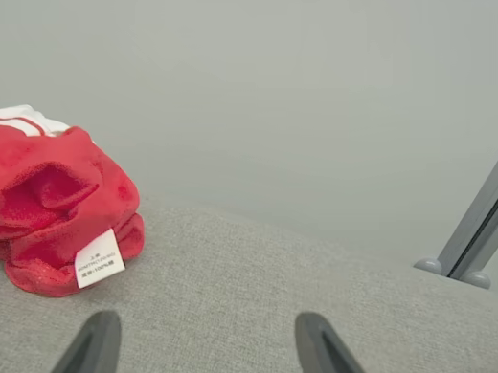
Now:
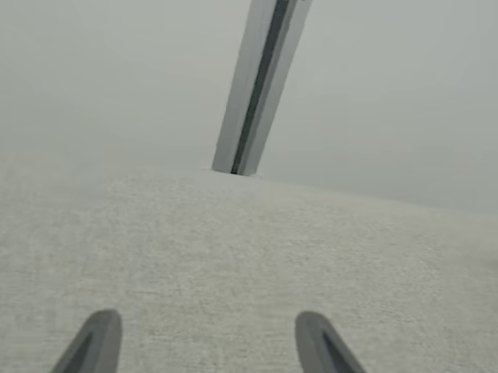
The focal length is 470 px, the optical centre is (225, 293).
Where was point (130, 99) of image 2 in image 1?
[380, 189]
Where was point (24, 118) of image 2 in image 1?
[283, 191]
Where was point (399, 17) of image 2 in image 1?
out of view
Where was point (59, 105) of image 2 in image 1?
[316, 186]
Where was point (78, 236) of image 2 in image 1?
[413, 357]
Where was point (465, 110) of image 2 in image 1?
out of view
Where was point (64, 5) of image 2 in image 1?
[348, 106]
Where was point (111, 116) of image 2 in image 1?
[358, 200]
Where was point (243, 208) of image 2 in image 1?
out of view
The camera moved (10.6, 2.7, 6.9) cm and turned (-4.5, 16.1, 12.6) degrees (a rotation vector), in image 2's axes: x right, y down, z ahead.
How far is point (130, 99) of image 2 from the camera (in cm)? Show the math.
Same point in image 1: (380, 189)
Lens distortion: small
Corrected for the turn = (380, 189) rotated by (4.5, -16.1, -12.6) degrees = (216, 138)
Shift in x = 216 - 130 = 86 px
Pixels from centre = 216 - 225 = -9 px
Depth = (focal length · move right - pixels from centre · move ahead) / shift = (470 · 10.6 - (-9) · 6.9) / 86 = (4982 - (-62.1)) / 86 = 5044.1 / 86 = 58.7 cm
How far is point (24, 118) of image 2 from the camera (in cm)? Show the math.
Same point in image 1: (283, 191)
Lens distortion: small
Corrected for the turn = (283, 191) rotated by (4.5, -16.1, -12.6) degrees = (122, 154)
Shift in x = 122 - 24 = 98 px
Pixels from centre = 122 - 225 = -103 px
Depth = (focal length · move right - pixels from centre · move ahead) / shift = (470 · 10.6 - (-103) · 6.9) / 98 = (4982 - (-710.7)) / 98 = 5692.7 / 98 = 58.1 cm
